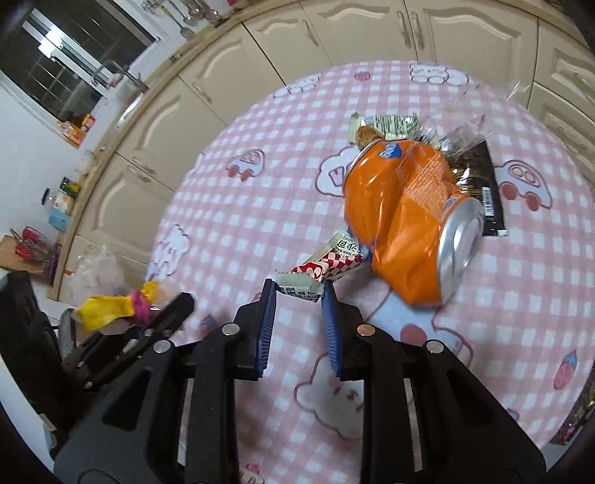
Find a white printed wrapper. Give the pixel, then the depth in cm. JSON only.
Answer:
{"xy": [394, 123], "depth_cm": 18.9}

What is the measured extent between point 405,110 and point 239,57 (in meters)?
1.068

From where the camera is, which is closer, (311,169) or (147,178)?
(311,169)

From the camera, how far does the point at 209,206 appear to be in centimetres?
27.3

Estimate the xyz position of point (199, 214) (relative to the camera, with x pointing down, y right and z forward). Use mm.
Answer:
(-19, -128, 276)

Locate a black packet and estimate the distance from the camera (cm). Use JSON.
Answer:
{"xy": [483, 194], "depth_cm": 12.9}

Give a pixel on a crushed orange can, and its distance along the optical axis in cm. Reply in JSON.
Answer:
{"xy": [402, 223], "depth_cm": 11.5}

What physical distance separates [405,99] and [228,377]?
27.3cm

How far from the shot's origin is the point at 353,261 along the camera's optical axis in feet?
0.421

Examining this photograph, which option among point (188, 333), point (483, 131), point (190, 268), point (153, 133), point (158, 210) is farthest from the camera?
point (158, 210)

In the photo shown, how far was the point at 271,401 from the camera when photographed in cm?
14.8

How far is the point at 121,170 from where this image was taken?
75.2 cm

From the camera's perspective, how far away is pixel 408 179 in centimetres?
12.0

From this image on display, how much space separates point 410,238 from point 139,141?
1.057m

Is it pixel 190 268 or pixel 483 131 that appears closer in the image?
pixel 483 131

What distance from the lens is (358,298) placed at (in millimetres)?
156

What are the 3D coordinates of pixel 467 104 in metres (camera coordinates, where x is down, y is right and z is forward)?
(-0.131, 0.177, 0.165)

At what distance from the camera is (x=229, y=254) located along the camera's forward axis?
0.226m

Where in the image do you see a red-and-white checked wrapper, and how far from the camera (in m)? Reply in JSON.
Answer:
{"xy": [327, 266], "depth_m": 0.123}

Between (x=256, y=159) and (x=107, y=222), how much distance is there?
0.979 m

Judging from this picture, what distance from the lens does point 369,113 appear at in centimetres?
21.6
